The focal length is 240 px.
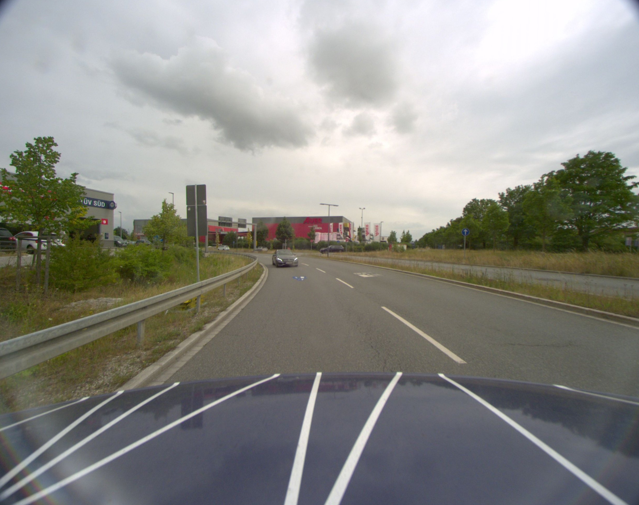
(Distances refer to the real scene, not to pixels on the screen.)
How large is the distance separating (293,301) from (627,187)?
122ft

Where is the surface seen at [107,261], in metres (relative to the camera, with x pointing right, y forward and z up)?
(-8.49, 9.49, -0.37)

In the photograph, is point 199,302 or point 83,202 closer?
point 199,302

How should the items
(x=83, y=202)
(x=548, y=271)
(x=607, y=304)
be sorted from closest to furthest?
(x=607, y=304), (x=83, y=202), (x=548, y=271)

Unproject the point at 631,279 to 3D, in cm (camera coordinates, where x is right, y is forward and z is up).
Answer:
(1233, 939, -107)

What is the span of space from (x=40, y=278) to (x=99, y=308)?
295 cm

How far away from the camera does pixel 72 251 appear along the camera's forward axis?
8.67 metres

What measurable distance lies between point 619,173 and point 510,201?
17.4 m

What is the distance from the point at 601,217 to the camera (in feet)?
77.9

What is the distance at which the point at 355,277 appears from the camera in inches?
510

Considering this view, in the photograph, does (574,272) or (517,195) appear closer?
(574,272)

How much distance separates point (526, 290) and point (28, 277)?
17.8 meters

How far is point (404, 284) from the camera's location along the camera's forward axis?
32.2ft

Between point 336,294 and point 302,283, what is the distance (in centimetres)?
323

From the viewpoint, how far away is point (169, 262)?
15.7 m

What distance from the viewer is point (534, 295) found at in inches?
270

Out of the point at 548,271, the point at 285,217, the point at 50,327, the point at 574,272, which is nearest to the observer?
the point at 50,327

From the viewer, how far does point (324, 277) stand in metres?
13.4

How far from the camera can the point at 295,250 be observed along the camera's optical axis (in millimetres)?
57258

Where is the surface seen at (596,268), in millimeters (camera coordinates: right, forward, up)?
(14219, 12175, -798)

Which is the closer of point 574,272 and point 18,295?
point 18,295

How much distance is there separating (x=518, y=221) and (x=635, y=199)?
53.6ft

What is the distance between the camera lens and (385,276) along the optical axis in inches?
497
